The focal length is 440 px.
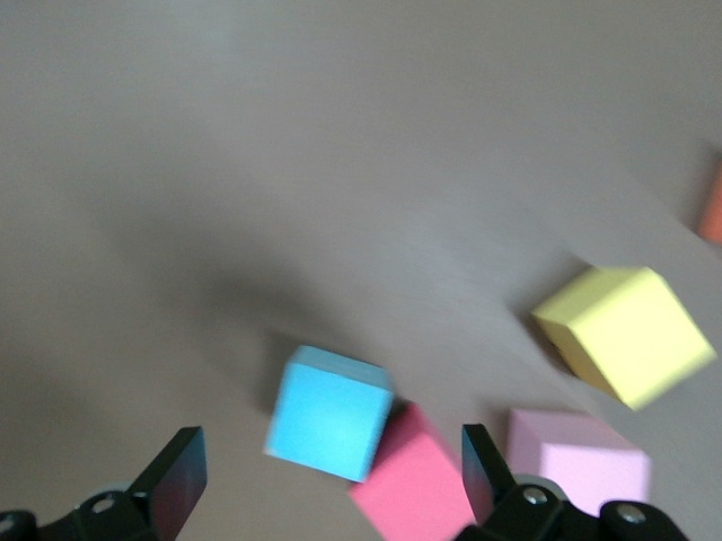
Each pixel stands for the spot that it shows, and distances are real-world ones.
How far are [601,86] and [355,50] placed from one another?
7.05 inches

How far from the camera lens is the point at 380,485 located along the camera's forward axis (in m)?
0.258

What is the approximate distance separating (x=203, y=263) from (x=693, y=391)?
365 mm

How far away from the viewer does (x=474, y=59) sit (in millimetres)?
312

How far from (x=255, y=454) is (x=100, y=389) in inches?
4.81

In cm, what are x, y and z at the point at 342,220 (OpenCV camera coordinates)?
(-1.5, -3.7, 31.3)

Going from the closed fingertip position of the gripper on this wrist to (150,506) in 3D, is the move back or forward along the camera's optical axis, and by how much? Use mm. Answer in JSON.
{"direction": "back", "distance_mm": 52}

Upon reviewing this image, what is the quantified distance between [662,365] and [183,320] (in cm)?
31.1

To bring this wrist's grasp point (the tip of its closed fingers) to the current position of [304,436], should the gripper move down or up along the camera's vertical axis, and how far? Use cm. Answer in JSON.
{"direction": "down", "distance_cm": 3.7}

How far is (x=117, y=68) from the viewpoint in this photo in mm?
314

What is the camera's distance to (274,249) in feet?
1.028

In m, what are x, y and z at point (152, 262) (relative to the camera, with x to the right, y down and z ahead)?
(-0.152, -0.007, 0.314)

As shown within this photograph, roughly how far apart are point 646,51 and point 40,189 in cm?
45.1

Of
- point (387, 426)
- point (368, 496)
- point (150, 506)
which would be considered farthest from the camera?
point (387, 426)

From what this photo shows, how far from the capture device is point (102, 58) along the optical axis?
1.031 feet

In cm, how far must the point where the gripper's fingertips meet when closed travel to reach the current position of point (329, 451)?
10.3

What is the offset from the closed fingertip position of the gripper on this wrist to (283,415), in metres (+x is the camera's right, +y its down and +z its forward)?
(-0.036, 0.024, 0.092)

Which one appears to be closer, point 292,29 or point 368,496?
point 368,496

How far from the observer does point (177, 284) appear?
314 mm

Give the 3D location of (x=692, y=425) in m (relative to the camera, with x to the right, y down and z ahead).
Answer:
(0.237, 0.111, 0.312)

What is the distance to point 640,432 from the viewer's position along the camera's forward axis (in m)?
0.313

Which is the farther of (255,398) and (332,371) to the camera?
(255,398)

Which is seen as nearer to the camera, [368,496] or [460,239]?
[368,496]

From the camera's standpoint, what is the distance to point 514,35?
31.2 centimetres

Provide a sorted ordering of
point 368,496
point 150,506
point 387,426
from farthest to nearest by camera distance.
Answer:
point 387,426
point 368,496
point 150,506

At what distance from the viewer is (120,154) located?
0.314 m

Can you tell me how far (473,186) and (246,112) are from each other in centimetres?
17.2
